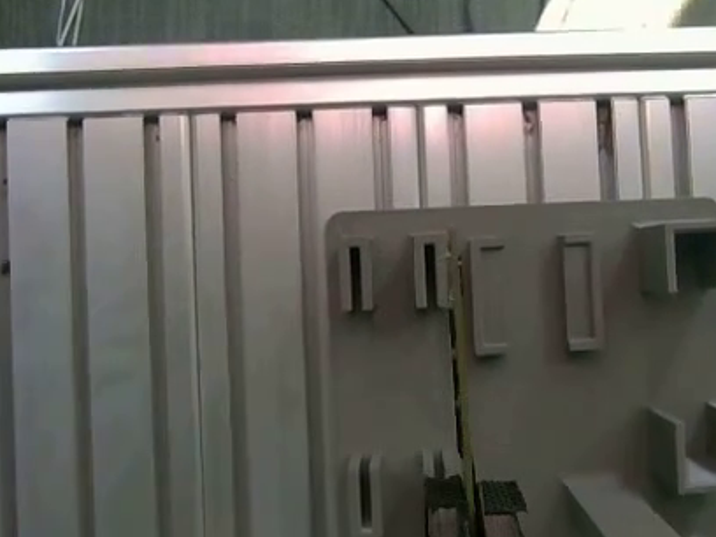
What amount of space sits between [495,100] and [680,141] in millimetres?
102

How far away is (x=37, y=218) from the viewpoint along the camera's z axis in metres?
0.38

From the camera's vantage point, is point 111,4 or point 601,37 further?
point 111,4

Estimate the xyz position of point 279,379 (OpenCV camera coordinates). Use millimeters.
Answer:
(-40, 57, 368)

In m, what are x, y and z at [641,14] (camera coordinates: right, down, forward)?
(0.501, -0.449, 1.170)

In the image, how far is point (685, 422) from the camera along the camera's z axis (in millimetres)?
346

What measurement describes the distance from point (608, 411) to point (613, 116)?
0.508 ft

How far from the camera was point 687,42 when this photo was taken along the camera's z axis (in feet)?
1.15

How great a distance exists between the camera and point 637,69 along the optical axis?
14.07 inches

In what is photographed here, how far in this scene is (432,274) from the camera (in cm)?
34.4

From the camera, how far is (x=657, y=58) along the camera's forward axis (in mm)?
354

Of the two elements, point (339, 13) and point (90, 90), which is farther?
point (339, 13)

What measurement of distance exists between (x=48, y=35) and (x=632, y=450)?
1.22 m

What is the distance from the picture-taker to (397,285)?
355 mm

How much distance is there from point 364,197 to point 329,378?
0.312 ft

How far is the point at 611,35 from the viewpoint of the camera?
355mm

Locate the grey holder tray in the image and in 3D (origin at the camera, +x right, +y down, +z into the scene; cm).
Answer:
(571,390), at (10.9, 6.3, 35.0)

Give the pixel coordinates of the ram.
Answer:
(465, 376)
